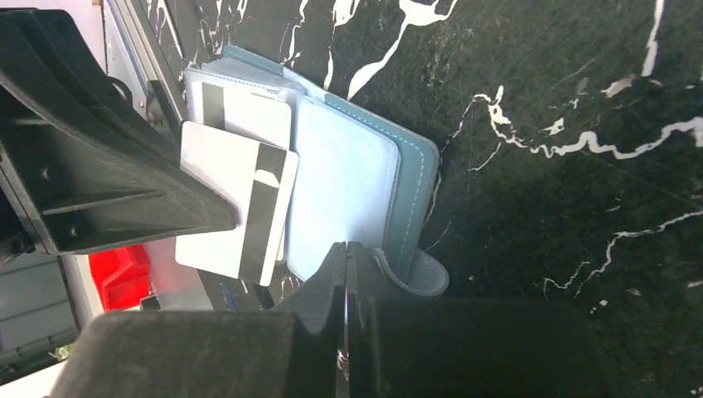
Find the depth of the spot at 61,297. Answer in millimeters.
About 1808 mm.
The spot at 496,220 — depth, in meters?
0.108 m, roughly.
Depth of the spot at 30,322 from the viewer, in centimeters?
171.0 cm, roughly.
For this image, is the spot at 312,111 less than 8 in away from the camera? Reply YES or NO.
YES
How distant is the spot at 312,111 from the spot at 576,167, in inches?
Roughly 4.0 in in a straight line.
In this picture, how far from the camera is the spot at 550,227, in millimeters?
Its depth is about 96 mm.
